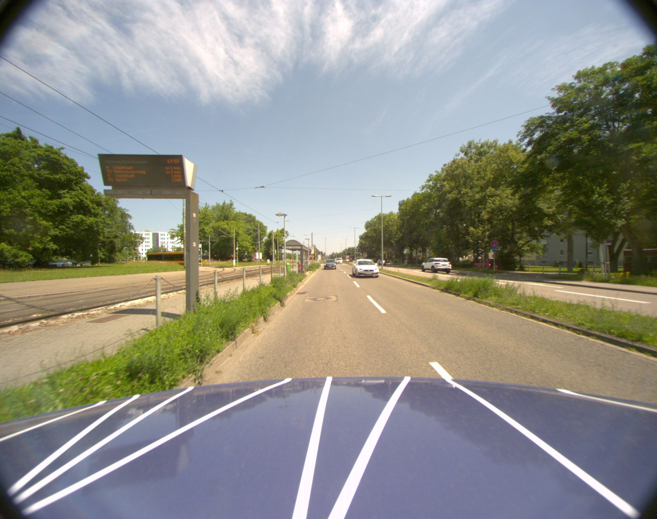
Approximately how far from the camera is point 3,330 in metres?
5.06

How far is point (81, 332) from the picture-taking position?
14.4 ft

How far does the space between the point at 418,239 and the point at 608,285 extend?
33.0 m

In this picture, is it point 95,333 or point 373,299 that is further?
point 373,299

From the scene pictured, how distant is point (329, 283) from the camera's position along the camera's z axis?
50.4 feet

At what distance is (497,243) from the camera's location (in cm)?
2405

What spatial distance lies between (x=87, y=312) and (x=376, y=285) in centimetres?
1179

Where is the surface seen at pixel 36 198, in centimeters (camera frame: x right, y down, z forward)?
(-2859, -618, 2248)

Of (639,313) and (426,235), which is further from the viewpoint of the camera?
(426,235)

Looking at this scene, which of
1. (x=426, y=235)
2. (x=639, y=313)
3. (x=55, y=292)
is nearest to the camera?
(x=639, y=313)

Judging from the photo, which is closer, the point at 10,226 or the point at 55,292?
the point at 55,292

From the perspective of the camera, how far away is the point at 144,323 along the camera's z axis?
5.04m

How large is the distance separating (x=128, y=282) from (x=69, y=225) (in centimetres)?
2498

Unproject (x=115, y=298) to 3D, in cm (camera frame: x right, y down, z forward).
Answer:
(-859, 145, 923)

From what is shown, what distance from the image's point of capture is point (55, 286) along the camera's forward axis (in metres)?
11.9

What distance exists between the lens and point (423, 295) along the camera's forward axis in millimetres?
9813

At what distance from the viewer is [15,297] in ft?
28.4

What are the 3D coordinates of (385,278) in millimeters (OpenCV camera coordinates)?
(4301, 1259, 17740)

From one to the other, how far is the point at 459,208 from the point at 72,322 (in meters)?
38.7

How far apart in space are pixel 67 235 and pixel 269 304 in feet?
123

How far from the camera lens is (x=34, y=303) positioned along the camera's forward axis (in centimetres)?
806

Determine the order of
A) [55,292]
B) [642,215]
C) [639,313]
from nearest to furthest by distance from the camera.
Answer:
[639,313] < [55,292] < [642,215]

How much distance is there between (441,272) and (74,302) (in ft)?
84.4
